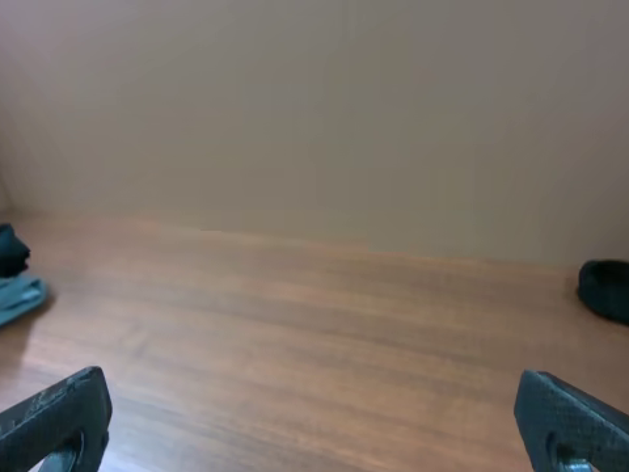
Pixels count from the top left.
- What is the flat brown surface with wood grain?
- A wooden tabletop
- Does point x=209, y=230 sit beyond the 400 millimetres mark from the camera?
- Yes.
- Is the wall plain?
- Yes, the wall is plain.
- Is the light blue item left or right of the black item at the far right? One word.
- Left
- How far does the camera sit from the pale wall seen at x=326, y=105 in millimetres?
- 612 millimetres.
